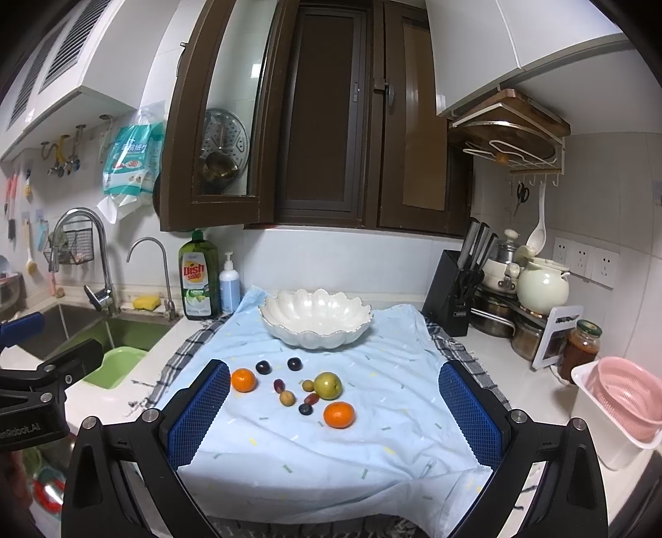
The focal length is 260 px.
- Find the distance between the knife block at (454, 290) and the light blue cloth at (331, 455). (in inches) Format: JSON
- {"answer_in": 20.5}
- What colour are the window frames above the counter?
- The window frames are dark brown.
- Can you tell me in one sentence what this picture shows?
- A two-jawed gripper is open over a kitchen counter where small fruits and a white scalloped bowl sit on a light blue cloth, with a sink to the left and a knife block to the right.
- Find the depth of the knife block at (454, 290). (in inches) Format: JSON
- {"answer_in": 24.8}
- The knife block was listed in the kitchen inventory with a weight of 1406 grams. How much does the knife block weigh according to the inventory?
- The knife block weighs 1406 grams.
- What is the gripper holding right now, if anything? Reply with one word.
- Nothing
